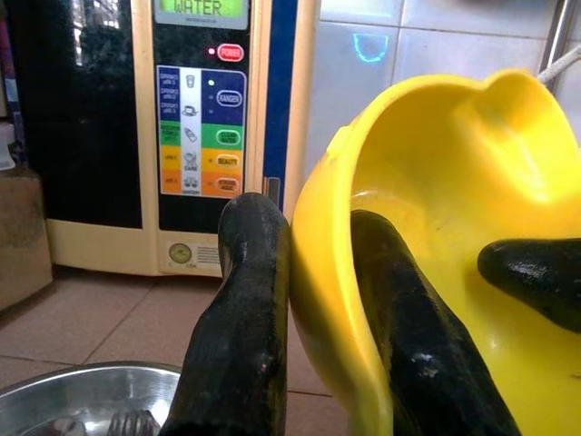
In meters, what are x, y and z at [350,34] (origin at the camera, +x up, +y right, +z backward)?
(0.216, 0.069, -0.434)

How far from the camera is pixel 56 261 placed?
1.091 ft

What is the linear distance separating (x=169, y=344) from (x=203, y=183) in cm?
13.0

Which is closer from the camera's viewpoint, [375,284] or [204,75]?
[375,284]

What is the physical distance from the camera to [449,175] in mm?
148

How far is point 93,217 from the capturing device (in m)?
0.316

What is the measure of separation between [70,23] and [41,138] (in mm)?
94

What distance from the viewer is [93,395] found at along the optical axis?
0.641 feet

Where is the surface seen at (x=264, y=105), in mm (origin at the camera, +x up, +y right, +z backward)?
(88, -22, -291)

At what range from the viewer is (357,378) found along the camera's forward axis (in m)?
0.062

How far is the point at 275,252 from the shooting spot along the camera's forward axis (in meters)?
0.075

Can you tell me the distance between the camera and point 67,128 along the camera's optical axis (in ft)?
0.974

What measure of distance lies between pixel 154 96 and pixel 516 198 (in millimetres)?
258

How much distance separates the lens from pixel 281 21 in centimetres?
27.4

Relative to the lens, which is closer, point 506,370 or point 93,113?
point 506,370

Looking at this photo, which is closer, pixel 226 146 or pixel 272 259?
pixel 272 259

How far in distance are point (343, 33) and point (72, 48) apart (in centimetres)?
29.0
